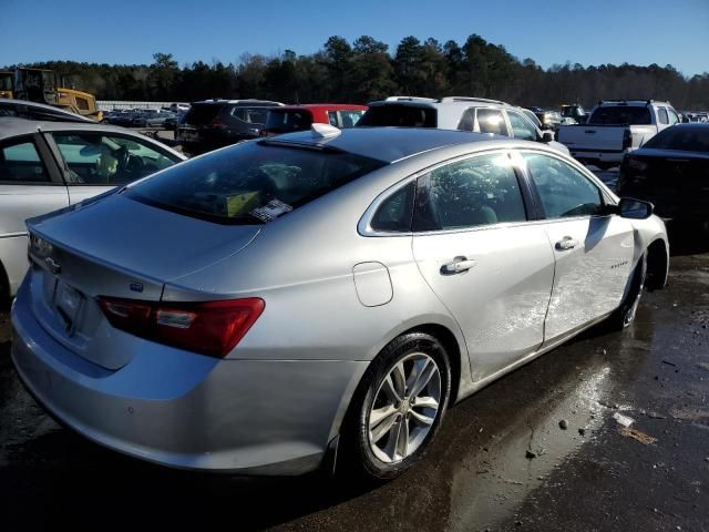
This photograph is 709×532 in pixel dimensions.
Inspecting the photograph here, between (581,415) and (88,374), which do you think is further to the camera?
(581,415)

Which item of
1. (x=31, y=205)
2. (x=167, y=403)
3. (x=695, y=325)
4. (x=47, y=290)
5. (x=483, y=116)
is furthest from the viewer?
(x=483, y=116)

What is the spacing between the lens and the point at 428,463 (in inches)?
118

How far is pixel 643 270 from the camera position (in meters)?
4.76

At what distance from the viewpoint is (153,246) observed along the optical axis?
2.32 m

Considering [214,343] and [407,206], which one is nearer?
[214,343]

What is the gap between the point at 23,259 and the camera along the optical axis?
438 centimetres

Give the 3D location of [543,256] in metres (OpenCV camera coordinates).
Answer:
(1.06, -0.05, 3.44)

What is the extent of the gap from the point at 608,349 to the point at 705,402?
862 millimetres

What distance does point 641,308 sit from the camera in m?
5.58

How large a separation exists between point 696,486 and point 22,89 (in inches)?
1188

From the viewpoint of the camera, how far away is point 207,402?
2061mm

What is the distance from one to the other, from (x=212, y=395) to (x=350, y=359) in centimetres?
56

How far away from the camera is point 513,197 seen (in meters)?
3.44

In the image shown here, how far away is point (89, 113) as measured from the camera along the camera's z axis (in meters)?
31.4

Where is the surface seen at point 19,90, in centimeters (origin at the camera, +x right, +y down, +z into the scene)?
(-1467, -769, 2681)

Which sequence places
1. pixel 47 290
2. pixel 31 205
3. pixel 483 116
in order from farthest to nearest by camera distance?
1. pixel 483 116
2. pixel 31 205
3. pixel 47 290

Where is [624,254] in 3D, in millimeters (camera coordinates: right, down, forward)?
(1924, -83, 4367)

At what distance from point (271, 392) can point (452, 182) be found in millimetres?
1502

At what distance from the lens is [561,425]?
135 inches

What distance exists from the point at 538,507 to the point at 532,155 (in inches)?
79.3

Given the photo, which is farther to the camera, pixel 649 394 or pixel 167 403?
pixel 649 394

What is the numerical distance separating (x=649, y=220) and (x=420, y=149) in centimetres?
268
